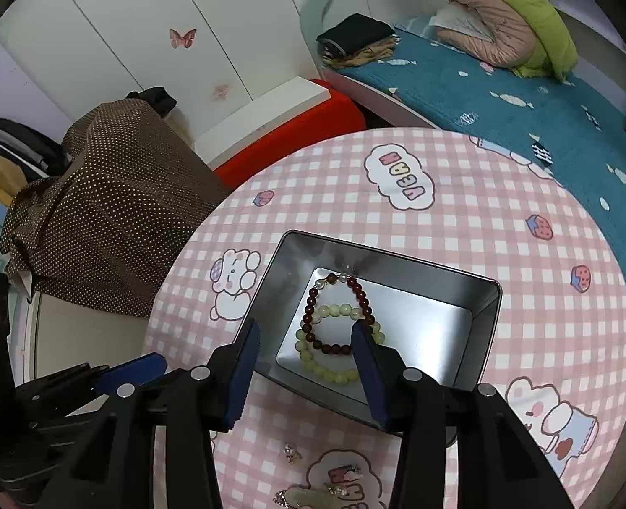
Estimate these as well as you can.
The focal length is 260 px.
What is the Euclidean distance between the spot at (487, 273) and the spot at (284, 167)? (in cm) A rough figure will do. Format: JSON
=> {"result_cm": 25}
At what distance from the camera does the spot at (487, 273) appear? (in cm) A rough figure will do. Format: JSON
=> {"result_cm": 18}
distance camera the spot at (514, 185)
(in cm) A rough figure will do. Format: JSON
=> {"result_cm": 20}
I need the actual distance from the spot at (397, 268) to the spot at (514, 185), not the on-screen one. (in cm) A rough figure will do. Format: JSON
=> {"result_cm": 17}
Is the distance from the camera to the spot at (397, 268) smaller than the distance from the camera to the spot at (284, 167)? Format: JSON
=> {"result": true}
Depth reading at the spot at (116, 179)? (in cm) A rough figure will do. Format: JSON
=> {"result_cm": 42}
